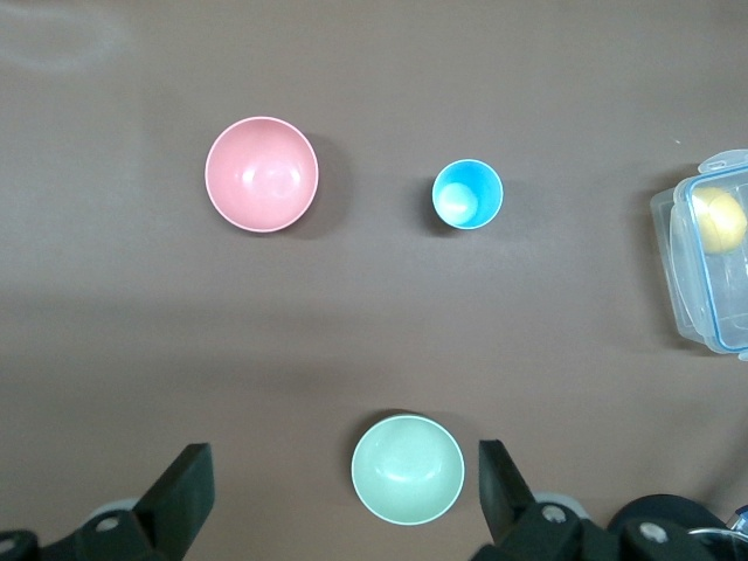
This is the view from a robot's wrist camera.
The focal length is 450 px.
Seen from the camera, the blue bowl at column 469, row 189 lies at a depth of 22.1 inches.
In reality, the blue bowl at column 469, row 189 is 3.2 inches wide.
